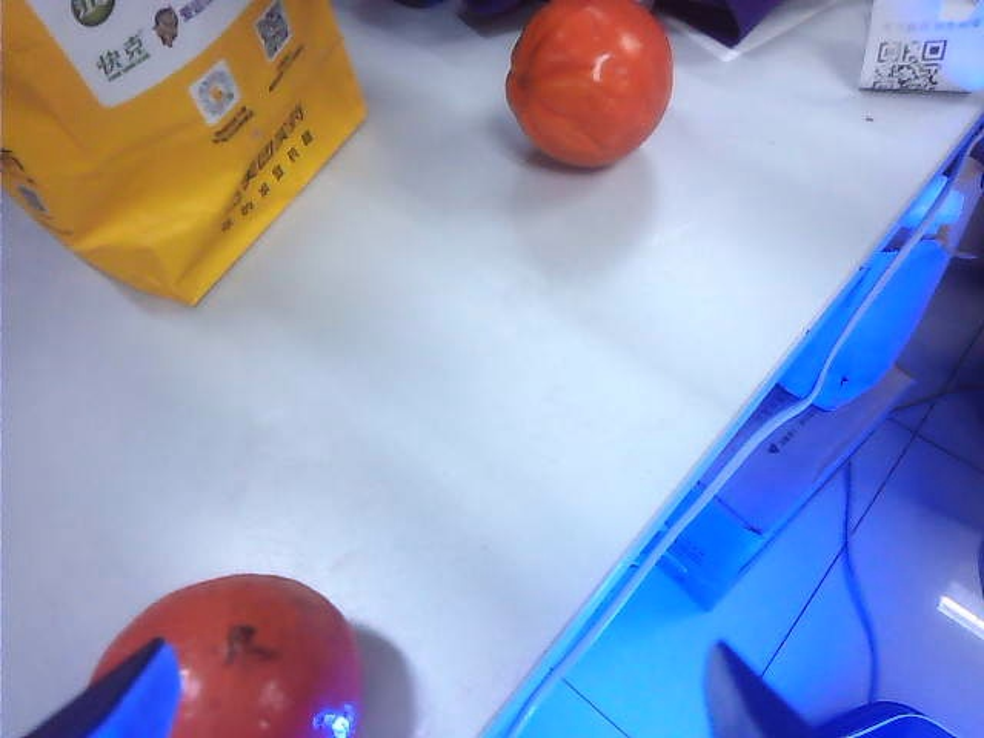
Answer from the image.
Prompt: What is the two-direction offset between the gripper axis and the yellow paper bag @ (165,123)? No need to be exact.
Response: The gripper should go 0.12 m to the left and 0.03 m up.

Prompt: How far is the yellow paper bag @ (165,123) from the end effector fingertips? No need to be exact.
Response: My estimate: 0.25 m.

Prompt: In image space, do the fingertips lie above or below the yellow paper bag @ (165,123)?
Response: The fingertips appear below the yellow paper bag @ (165,123) in the camera image.

